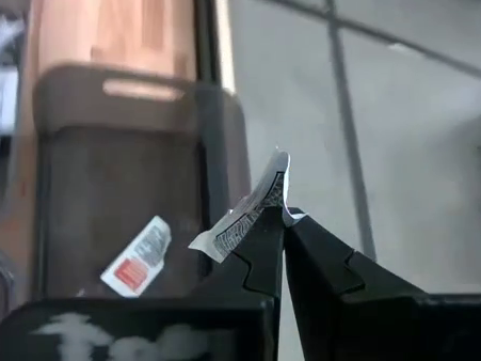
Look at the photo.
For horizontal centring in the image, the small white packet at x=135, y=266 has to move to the right.
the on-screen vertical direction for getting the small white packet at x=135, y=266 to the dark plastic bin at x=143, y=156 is up
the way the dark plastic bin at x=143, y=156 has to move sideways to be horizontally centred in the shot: right.
